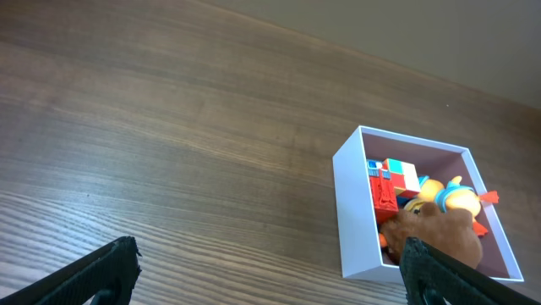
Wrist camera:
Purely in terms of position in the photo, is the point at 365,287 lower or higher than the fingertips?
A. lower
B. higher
A
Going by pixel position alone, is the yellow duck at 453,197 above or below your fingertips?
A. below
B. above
B
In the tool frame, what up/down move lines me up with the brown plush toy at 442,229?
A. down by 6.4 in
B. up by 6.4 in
A
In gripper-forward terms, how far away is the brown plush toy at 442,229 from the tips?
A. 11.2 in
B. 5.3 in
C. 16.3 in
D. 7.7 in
D
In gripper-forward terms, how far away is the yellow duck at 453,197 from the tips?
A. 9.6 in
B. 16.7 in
A
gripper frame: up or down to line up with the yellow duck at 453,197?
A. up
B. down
B
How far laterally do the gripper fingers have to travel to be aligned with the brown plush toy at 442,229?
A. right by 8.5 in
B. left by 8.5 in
A
